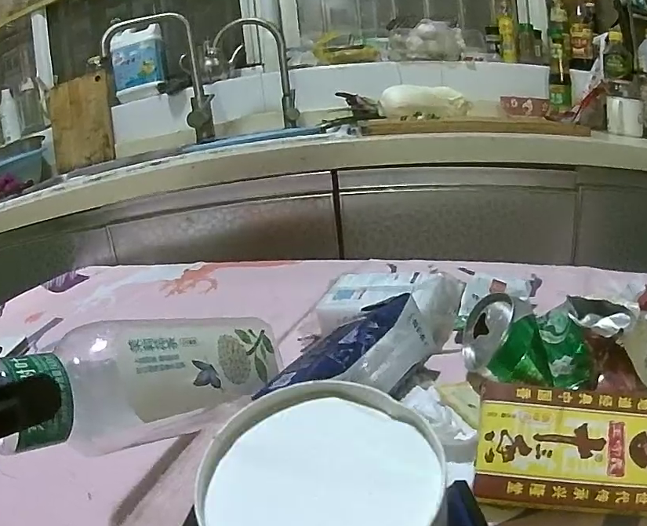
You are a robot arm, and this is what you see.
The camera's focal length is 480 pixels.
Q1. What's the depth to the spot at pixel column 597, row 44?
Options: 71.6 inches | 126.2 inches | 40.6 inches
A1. 40.6 inches

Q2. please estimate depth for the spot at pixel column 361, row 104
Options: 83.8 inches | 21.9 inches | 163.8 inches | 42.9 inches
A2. 42.9 inches

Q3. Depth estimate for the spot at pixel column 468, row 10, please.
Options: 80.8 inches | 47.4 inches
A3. 47.4 inches

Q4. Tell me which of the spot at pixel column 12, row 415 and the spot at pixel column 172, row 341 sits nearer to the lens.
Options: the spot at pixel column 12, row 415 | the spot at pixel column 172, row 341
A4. the spot at pixel column 12, row 415

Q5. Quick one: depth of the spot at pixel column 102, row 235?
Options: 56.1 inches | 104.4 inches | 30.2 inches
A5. 30.2 inches

